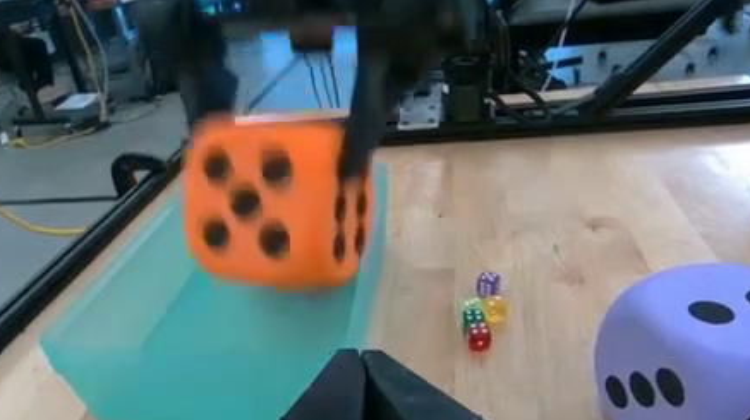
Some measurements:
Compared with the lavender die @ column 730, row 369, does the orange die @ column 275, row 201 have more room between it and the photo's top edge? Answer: no
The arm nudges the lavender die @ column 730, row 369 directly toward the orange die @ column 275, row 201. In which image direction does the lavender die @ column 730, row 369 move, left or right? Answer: left
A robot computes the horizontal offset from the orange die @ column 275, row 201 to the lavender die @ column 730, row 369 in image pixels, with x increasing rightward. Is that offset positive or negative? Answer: positive
